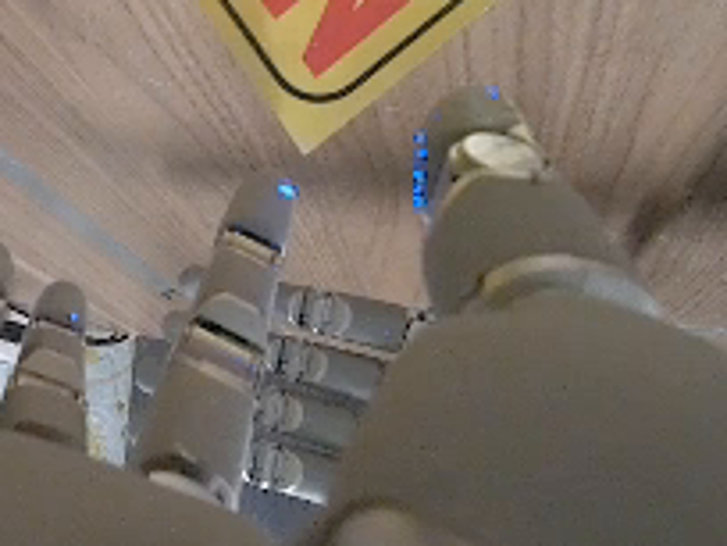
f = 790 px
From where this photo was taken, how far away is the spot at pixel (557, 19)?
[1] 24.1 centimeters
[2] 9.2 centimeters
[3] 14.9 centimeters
[1] 24.1 centimeters
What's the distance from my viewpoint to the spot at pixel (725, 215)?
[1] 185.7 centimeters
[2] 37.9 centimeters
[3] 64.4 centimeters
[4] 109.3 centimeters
[2] 37.9 centimeters
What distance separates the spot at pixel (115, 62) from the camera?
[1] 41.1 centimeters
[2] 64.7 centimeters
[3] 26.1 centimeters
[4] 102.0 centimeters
[3] 26.1 centimeters
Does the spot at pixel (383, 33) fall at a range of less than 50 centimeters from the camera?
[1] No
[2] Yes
[2] Yes
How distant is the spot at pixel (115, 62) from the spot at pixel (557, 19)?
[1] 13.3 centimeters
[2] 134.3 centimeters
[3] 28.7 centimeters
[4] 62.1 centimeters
[1] 13.3 centimeters
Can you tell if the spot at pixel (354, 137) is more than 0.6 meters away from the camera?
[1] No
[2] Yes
[1] No
